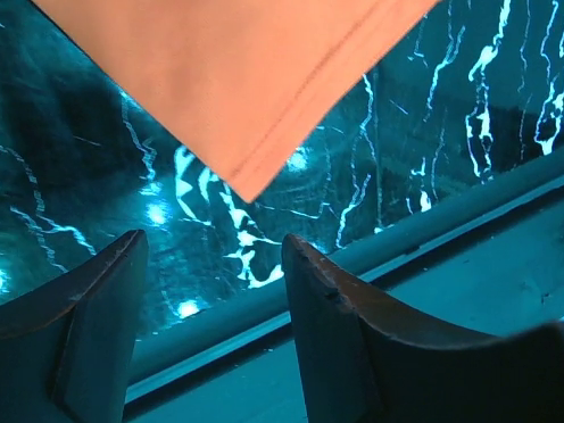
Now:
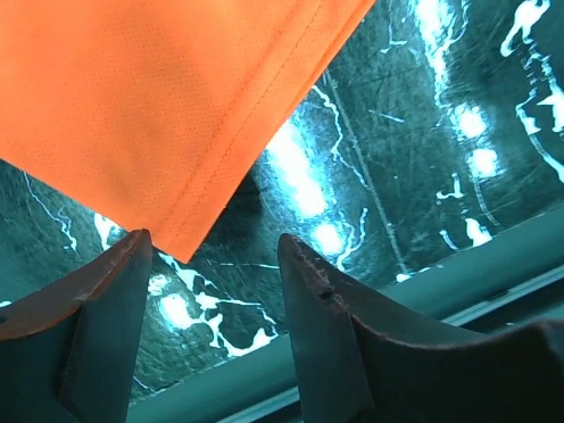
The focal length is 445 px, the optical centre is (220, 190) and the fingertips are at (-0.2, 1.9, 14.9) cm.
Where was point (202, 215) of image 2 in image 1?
[270, 165]
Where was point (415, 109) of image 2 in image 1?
[415, 106]
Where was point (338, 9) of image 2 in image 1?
[399, 18]
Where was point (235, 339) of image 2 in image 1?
[258, 273]
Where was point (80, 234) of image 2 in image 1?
[159, 166]
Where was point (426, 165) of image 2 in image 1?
[411, 148]
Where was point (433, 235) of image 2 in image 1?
[402, 201]
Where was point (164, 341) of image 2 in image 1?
[202, 273]
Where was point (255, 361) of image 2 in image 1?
[266, 292]
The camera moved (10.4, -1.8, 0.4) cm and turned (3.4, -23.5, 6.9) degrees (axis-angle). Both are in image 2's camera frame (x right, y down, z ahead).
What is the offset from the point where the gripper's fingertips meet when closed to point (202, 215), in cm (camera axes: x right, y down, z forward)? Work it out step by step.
In image 1: (270, 165)
Lens distortion: small
Corrected for the turn = (270, 165) rotated by (-3.4, 23.5, -6.9) degrees = (473, 171)
Disparity in x = 473 - 202 = 271 px
Pixels from centre = 473 - 220 = 253 px
Depth = (focal length * move right - pixels from centre * move ahead) / disparity = (445 * 10.4 - 253 * 0.4) / 271 = (4628 - 101.2) / 271 = 4526.8 / 271 = 16.7 cm
Right of the camera = (x - centre x) * depth / focal length = (202 - 220) * 16.7 / 445 = -0.7 cm
Down from the camera = (y - centre y) * depth / focal length = (215 - 190) * 16.7 / 445 = 0.9 cm
Offset = (right, down, depth) - fingertips = (-0.7, 0.9, 16.7) - (-0.2, 1.9, 14.9) = (-0.5, -1.0, 1.8) cm
Would closing now pinch that exact spot? no
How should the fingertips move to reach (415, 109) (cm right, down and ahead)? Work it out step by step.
In image 1: (415, 106)
Lens distortion: small
Corrected for the turn = (415, 106) rotated by (-3.4, 23.5, -6.9) degrees = (678, 67)
Disparity in x = 678 - 415 = 263 px
Pixels from centre = 678 - 220 = 458 px
Depth = (focal length * move right - pixels from centre * move ahead) / disparity = (445 * 10.4 - 458 * 0.4) / 263 = (4628 - 183.2) / 263 = 4444.8 / 263 = 16.9 cm
Right of the camera = (x - centre x) * depth / focal length = (415 - 220) * 16.9 / 445 = 7.4 cm
Down from the camera = (y - centre y) * depth / focal length = (109 - 190) * 16.9 / 445 = -3.1 cm
Offset = (right, down, depth) - fingertips = (7.4, -3.1, 16.9) - (-0.2, 1.9, 14.9) = (7.6, -5.0, 2.0) cm
Would closing now pinch that exact spot? no
